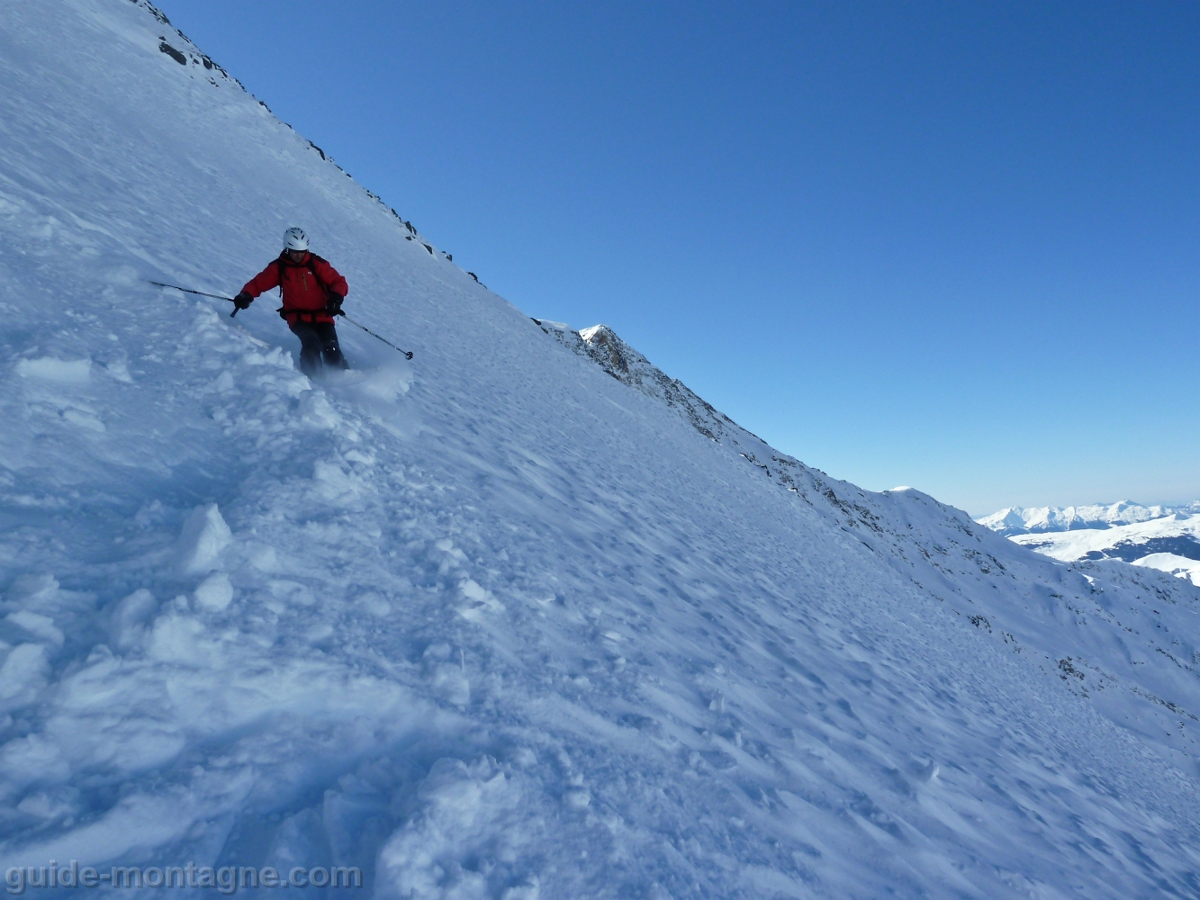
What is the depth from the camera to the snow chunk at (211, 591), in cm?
279.5
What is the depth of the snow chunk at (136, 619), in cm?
248.2
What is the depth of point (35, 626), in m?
2.320
